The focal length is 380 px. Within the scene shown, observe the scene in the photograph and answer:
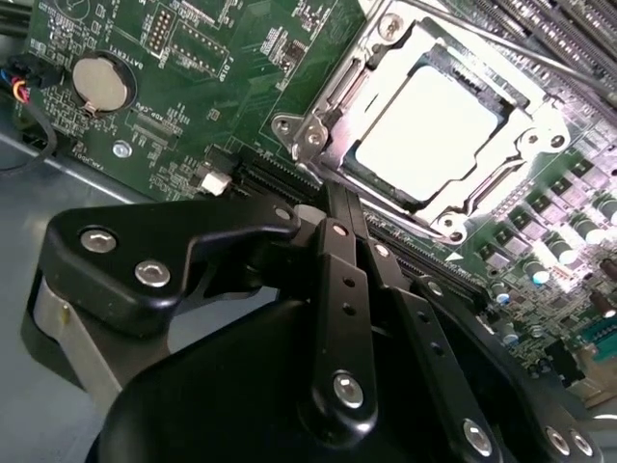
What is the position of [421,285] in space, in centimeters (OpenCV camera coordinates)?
(3.5, 1.7, 11.6)

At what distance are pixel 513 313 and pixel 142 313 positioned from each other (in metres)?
0.198

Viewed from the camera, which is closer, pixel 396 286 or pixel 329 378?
pixel 329 378

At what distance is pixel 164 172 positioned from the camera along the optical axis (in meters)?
0.167

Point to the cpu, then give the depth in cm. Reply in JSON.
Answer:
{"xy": [438, 129], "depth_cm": 14.3}

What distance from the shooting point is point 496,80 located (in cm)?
13.7

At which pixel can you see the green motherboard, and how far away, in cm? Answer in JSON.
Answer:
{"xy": [221, 57], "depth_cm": 14.0}

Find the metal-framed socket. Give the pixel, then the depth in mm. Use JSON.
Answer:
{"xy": [333, 93], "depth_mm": 140}

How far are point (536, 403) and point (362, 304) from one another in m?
0.044

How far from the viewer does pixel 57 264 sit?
6.8cm

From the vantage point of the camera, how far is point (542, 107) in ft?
0.467

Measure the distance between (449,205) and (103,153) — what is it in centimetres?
15.1

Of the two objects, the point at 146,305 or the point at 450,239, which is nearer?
the point at 146,305

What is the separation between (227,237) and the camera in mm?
94

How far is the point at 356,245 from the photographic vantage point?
12.4 cm

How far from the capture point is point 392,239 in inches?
6.99

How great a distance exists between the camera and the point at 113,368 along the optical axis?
6.3 centimetres

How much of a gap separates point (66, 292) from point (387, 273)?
0.260ft

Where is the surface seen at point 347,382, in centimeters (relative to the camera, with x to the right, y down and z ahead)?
(0.7, 2.6, 6.4)

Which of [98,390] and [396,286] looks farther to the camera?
[396,286]
